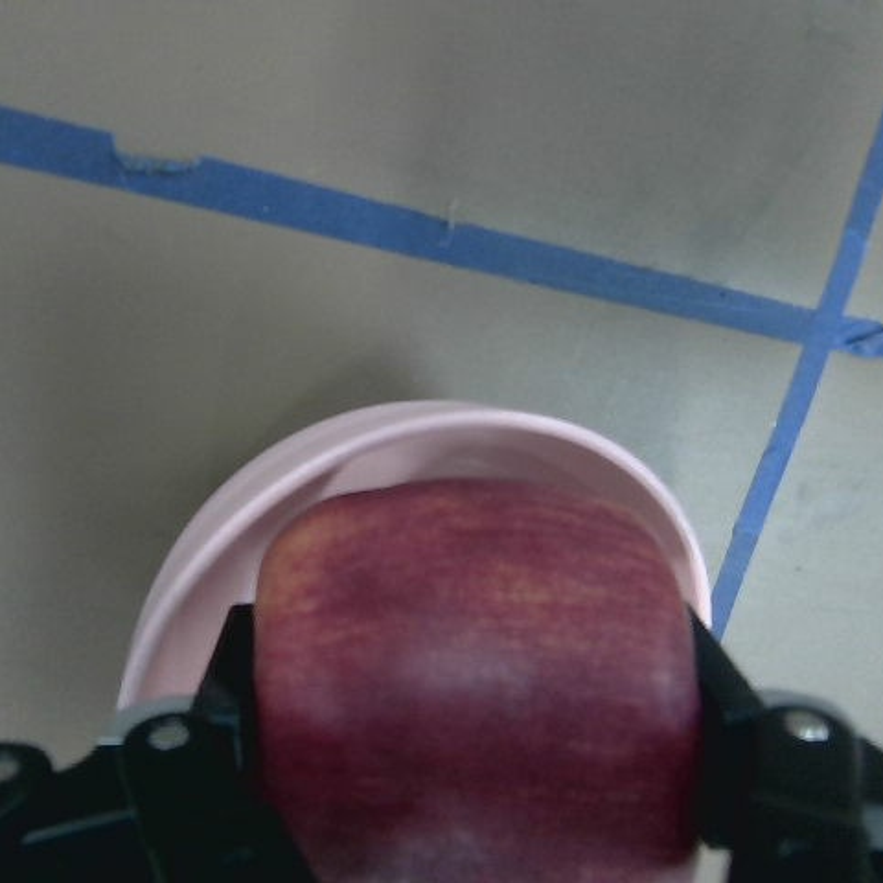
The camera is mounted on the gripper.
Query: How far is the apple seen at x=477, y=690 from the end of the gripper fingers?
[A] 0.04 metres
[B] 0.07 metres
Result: [A]
